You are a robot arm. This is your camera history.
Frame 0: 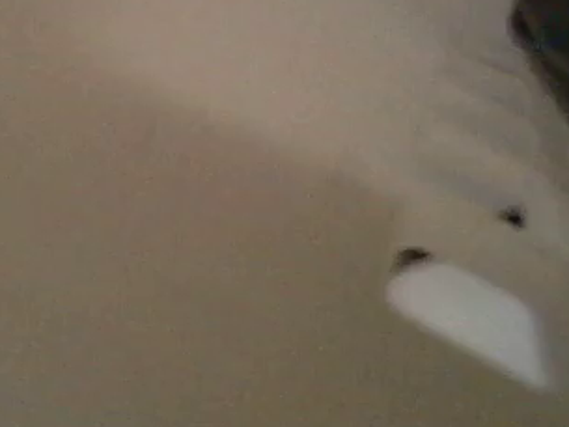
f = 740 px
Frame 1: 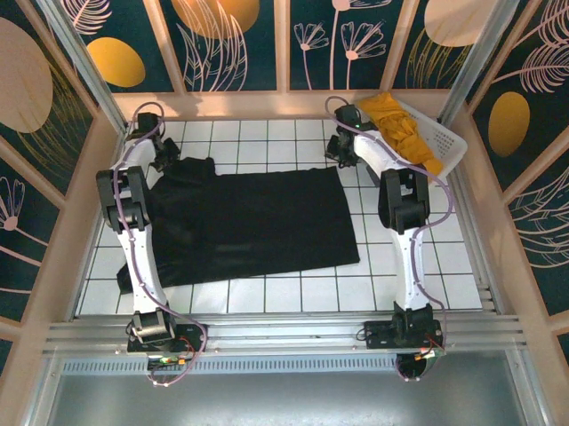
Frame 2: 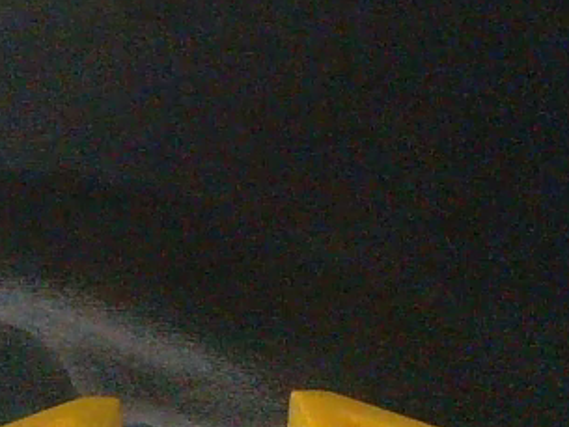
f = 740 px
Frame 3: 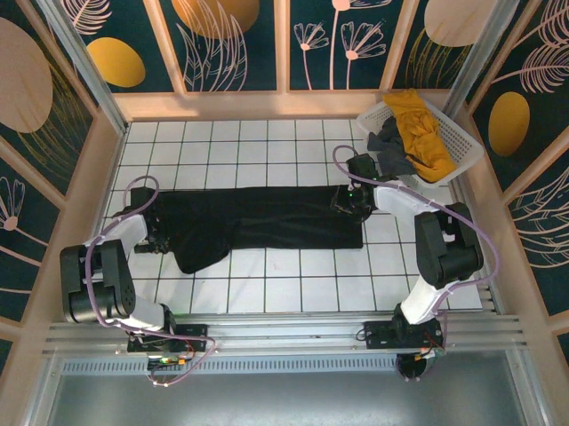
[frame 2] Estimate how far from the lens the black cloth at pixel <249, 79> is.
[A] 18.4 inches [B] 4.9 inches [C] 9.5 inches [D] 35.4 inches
[B]
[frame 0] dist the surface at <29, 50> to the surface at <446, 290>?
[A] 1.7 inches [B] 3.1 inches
[B]
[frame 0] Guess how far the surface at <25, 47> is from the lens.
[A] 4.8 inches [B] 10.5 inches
[A]
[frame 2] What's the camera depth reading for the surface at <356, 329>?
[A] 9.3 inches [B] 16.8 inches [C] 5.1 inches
[C]
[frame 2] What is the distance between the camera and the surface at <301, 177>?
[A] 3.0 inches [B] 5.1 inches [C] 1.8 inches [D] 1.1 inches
[B]
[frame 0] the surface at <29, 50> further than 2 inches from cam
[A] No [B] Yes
[B]
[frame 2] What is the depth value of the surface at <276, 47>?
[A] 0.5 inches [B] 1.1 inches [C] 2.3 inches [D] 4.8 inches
[D]
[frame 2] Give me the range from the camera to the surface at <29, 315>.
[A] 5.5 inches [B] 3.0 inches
[A]
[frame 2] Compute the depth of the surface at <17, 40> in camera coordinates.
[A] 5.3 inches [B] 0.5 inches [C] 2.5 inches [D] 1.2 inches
[A]
